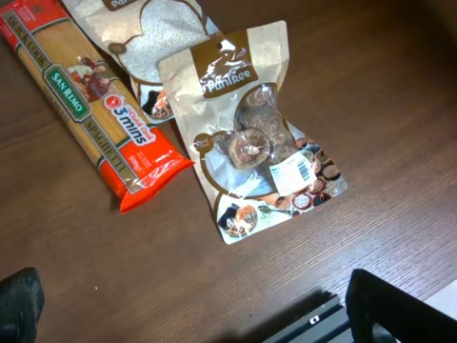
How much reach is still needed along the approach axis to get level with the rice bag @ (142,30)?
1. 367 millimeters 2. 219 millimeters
1
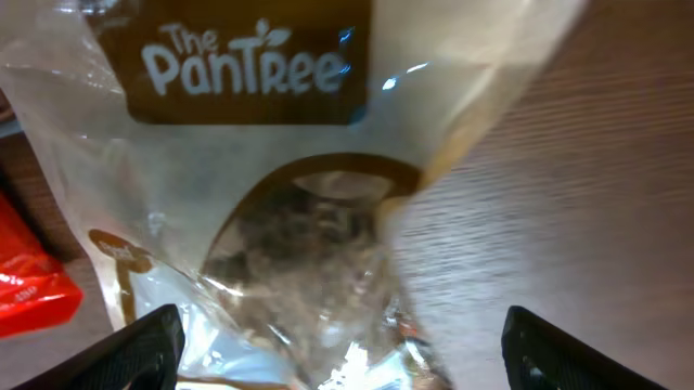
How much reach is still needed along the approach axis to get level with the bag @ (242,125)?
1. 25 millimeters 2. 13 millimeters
1
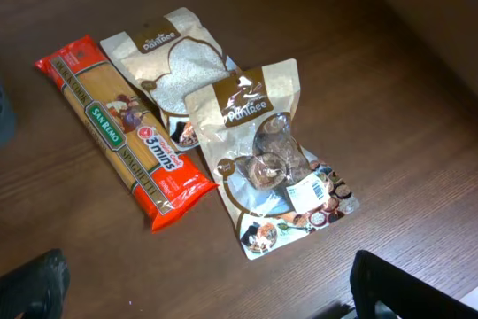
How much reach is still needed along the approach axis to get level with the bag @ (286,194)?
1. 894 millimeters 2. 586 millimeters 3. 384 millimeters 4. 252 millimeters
4
